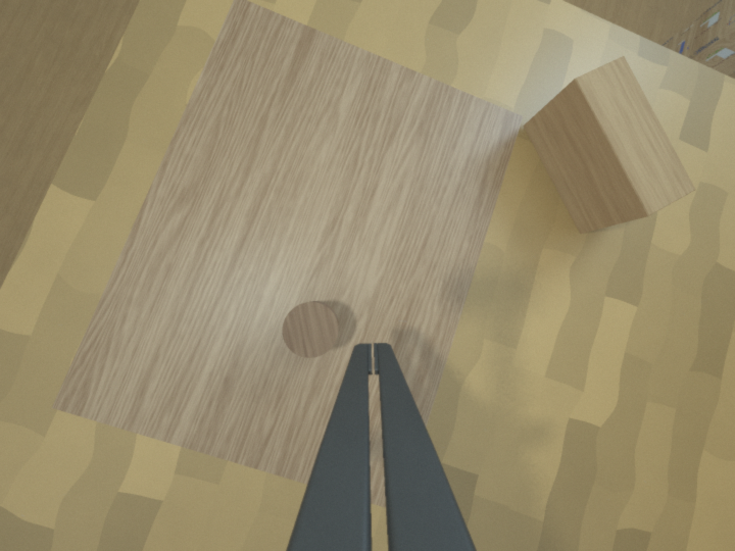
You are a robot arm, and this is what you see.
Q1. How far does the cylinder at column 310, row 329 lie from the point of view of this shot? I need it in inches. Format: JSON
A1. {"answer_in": 8.2}

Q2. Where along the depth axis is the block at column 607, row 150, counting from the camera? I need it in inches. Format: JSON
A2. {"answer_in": 8.9}

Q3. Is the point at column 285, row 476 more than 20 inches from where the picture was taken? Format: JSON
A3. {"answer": false}

